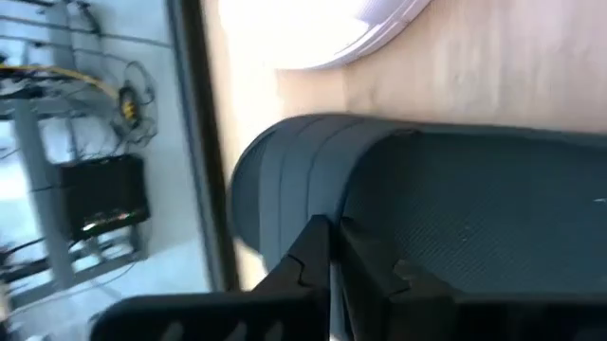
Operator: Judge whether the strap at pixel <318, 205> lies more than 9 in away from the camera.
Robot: No.
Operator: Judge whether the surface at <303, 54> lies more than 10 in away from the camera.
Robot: No.
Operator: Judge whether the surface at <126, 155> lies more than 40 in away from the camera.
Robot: Yes.
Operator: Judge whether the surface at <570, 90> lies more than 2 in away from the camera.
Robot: Yes.
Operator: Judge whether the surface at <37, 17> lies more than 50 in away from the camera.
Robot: Yes.
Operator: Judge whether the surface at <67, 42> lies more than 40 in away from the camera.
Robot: Yes.
